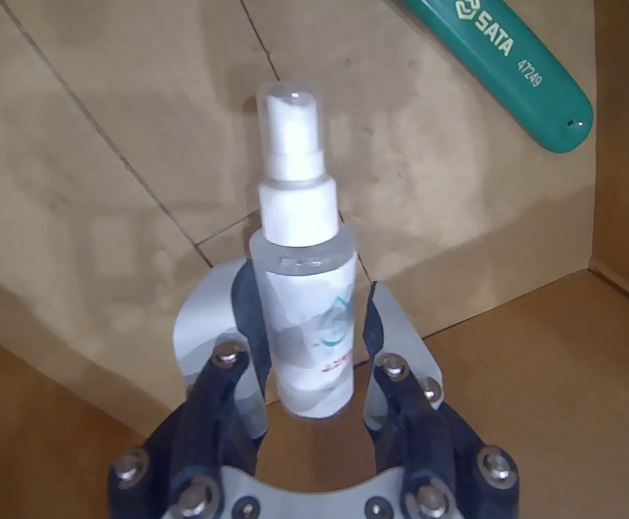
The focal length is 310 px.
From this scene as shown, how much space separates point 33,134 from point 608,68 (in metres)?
0.205

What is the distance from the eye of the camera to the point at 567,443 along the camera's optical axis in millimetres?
108

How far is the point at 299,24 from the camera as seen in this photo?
0.100 metres

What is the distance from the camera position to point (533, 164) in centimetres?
13.1

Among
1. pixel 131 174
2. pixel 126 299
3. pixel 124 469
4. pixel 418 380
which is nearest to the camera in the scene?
pixel 124 469

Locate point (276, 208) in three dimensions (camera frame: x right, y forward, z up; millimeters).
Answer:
(-12, 102, 16)

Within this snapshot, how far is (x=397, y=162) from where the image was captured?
12.5 cm

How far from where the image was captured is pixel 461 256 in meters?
0.150

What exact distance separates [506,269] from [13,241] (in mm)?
222

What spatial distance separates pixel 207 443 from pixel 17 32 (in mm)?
129

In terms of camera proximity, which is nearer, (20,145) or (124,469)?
(124,469)

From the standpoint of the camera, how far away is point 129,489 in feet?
0.199

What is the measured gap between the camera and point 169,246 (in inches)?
5.08

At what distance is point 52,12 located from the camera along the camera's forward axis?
0.089 m

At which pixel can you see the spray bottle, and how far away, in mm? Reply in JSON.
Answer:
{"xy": [301, 217], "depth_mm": 102}

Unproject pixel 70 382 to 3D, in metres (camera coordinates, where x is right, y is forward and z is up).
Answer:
(-0.135, 0.161, -0.067)

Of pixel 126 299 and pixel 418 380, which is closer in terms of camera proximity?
pixel 418 380

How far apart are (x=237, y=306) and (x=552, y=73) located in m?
0.136
